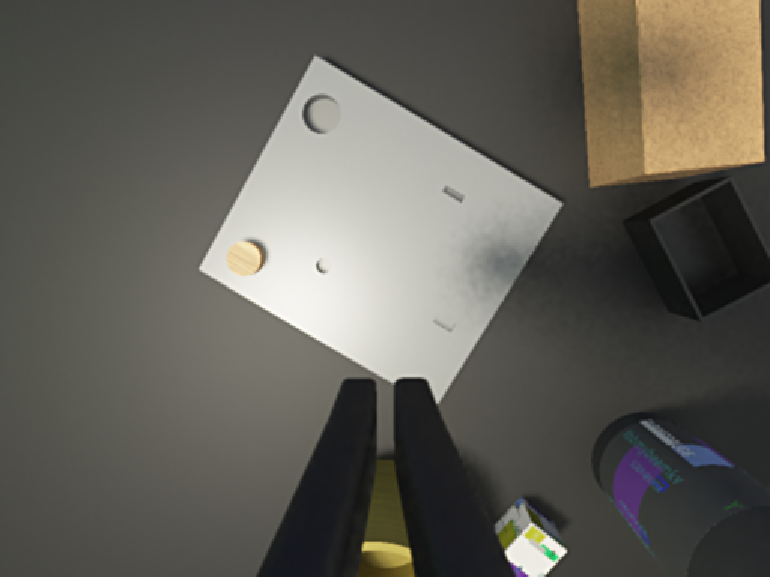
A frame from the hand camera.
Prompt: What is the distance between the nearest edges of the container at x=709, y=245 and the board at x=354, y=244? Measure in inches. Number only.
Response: 1.7

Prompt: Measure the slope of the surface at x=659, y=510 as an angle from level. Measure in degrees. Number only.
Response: 90

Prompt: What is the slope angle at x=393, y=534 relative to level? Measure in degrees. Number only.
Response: 90

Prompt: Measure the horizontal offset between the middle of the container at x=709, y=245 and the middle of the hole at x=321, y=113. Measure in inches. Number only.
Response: 9.3

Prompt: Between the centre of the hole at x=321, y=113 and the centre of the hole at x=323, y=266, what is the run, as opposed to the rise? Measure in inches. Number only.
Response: 3.5

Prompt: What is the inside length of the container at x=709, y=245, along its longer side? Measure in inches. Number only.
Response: 2.4

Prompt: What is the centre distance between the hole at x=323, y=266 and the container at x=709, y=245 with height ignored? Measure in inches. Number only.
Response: 8.7

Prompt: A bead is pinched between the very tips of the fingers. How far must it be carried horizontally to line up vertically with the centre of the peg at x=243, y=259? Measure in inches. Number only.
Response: 3.8

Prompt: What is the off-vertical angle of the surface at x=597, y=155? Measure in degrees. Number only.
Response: 0

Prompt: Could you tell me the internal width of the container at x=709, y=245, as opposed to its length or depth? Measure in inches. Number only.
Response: 1.8

